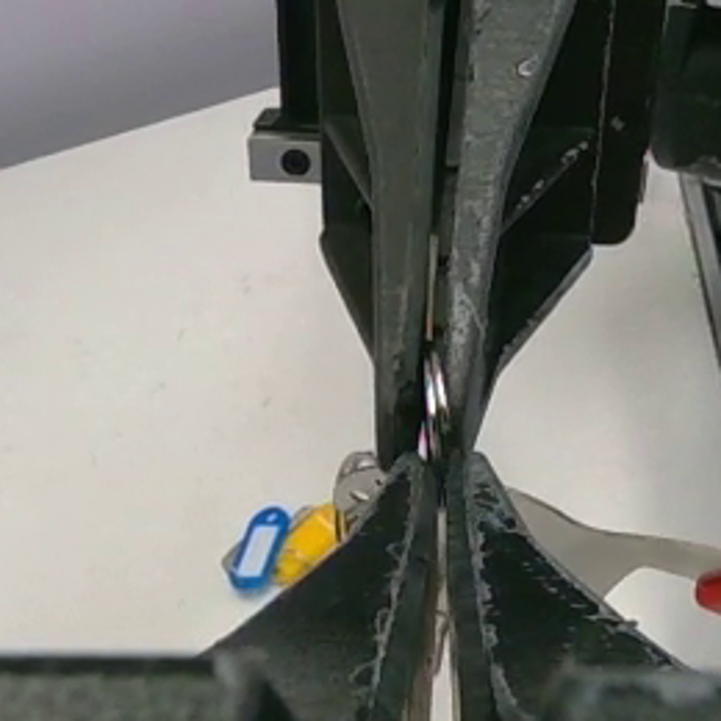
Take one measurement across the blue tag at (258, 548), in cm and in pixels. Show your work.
Real size ≈ 4.3 cm
Opposite edges: (243, 588), (275, 509)
Size in pixels = √((275 − 243)² + (588 − 509)²) = 85 px
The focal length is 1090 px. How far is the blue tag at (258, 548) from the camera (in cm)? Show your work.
Distance = focal length × real size ÷ size in pixels = 1090 × 4.3 ÷ 85 = 55.1 cm
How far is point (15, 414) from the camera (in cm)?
65.2
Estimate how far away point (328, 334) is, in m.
0.606
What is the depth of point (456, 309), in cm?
15.2
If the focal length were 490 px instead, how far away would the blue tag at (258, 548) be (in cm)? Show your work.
Distance = focal length × real size ÷ size in pixels = 490 × 4.3 ÷ 85 = 24.8 cm
